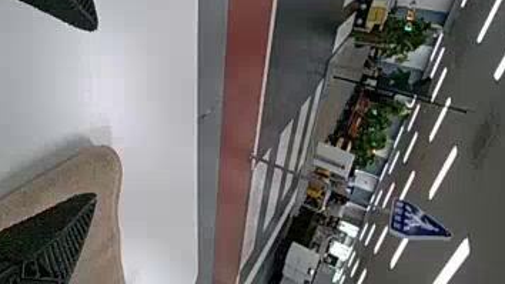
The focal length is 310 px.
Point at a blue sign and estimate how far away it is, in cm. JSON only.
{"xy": [412, 226], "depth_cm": 277.9}
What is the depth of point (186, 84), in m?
0.495
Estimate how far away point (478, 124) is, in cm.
510.3
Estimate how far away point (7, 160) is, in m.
0.287
